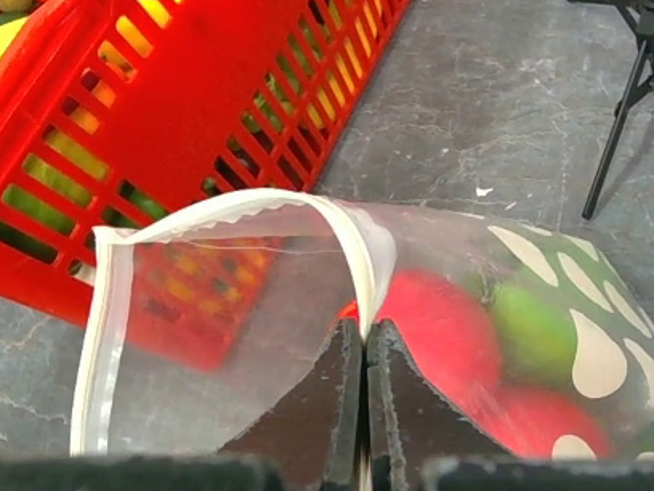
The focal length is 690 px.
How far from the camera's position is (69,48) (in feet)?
0.97

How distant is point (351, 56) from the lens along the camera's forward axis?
1.631 feet

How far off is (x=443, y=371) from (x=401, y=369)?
0.04m

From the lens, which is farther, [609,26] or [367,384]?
[609,26]

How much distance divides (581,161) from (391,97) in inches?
6.14

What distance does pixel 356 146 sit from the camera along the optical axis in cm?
50.9

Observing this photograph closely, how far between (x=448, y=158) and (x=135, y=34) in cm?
22.2

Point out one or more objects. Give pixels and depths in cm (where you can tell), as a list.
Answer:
- red basket (178, 76): 35.7 cm
- clear dotted zip-top bag (226, 316)

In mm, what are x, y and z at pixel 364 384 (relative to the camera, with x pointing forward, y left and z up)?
(114, -6, -23)

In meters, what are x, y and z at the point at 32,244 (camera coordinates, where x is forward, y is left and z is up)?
(0.323, 0.133, 0.000)

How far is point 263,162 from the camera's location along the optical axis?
438 mm

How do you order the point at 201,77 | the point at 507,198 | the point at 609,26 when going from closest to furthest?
the point at 201,77, the point at 507,198, the point at 609,26

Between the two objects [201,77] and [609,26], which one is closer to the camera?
[201,77]

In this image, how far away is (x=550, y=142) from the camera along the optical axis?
43.8cm

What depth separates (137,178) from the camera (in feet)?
1.16

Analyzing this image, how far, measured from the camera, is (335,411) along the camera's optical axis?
94 millimetres

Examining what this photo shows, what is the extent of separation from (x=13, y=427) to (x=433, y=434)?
0.52m

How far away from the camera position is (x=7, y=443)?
52.2 cm
